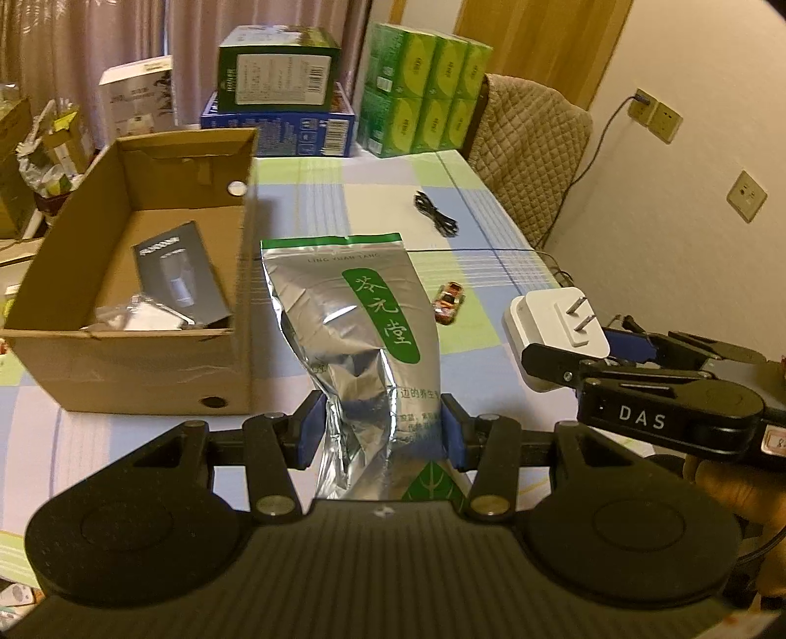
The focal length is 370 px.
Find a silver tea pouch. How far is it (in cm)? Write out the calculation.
Pixel: (353, 309)
Edge pixels: (310, 374), (438, 344)
Size in pixels = √((438 − 310)² + (374 − 344)²) = 131 px
Physical size ≈ 5.4 cm
Depth = focal length × physical size ÷ size in pixels = 370 × 5.4 ÷ 131 = 15.3 cm
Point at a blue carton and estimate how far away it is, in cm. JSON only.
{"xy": [288, 134], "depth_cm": 58.6}
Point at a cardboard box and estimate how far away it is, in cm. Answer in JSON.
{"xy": [146, 185], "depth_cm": 43.0}
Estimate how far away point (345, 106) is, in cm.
61.5
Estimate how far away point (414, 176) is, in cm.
66.1
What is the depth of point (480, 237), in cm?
57.9
